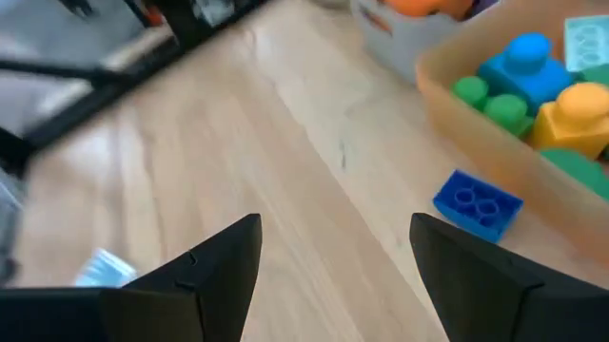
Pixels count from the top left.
the point at <39, 266> distance from viewpoint (cm):
37.3
camera distance the point at <478, 162> minus the point at <500, 282> (cm):
17.6
direct distance the point at <366, 52>–the point at <500, 282> (cm):
34.2
depth of the point at <366, 52> (cm):
36.2
depth at the point at <178, 209> (cm):
33.9
less depth (the point at <580, 264> vs the point at <407, 109>):
point at <580, 264>
